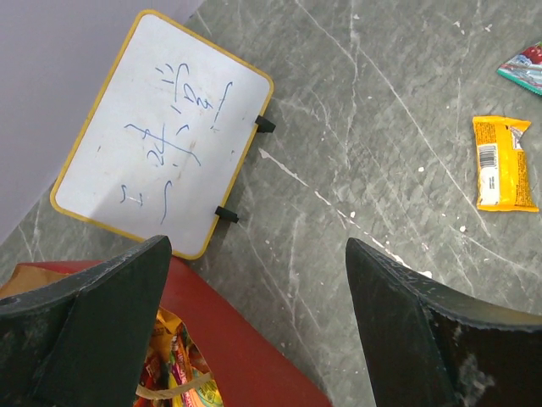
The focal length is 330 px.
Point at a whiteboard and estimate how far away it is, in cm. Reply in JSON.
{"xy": [161, 135], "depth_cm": 45.9}
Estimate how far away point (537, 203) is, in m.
0.417
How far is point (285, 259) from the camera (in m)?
0.479
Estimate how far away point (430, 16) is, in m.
0.493
